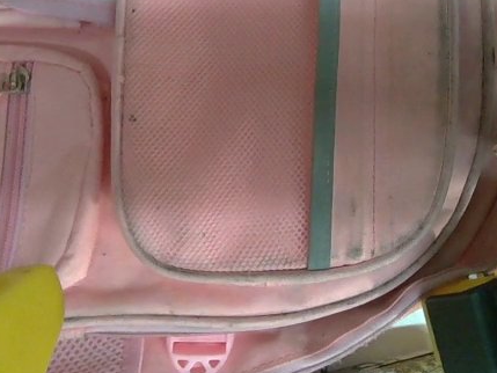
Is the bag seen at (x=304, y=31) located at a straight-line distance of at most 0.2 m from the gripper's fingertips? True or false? true
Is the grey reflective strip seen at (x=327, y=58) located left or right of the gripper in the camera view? right
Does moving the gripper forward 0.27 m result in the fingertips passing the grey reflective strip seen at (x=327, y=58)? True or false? true
